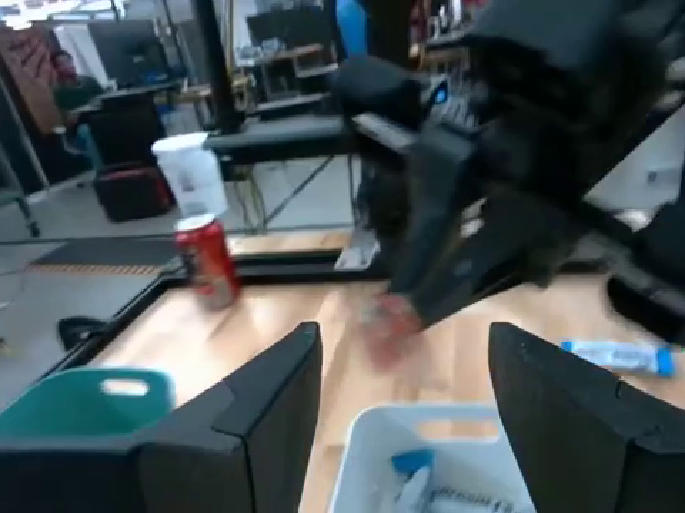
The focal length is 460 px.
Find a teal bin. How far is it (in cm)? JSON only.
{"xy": [90, 401], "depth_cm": 42.2}
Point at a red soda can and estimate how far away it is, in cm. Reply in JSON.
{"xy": [200, 244], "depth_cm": 59.4}
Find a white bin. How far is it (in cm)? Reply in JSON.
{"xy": [477, 469], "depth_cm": 32.0}
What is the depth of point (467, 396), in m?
0.42
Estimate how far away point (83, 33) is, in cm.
391.5
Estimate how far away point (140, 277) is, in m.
2.98
